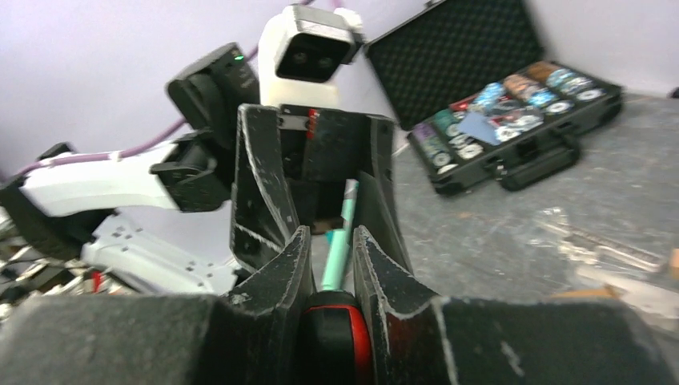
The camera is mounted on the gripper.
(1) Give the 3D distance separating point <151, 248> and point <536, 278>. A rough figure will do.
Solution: About 52 centimetres apart.
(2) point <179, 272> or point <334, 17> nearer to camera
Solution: Point <334, 17>.
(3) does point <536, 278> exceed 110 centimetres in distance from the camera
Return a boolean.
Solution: false
